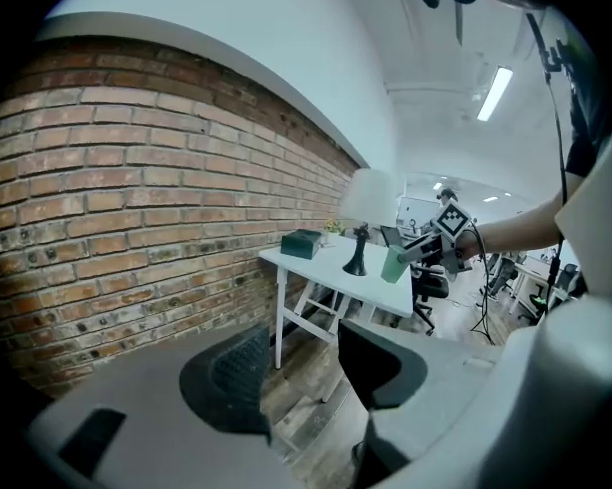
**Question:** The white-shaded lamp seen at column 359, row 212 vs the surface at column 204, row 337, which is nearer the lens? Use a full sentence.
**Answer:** Between the white-shaded lamp seen at column 359, row 212 and the surface at column 204, row 337, the one more in the foreground is the surface at column 204, row 337.

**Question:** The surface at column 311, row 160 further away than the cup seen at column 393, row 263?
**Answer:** Yes

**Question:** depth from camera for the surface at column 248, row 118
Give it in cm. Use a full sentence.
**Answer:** The surface at column 248, row 118 is at a depth of 47.3cm.

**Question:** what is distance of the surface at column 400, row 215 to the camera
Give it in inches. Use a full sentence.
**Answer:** From where the picture was taken, the surface at column 400, row 215 is about 149.6in away.

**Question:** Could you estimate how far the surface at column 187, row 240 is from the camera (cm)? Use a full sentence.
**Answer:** Seen from the camera, the surface at column 187, row 240 lies at a depth of 43.4cm.

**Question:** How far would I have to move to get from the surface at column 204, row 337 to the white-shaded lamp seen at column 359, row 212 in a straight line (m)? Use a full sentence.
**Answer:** A straight line from the surface at column 204, row 337 to the white-shaded lamp seen at column 359, row 212 would be 0.458m long.

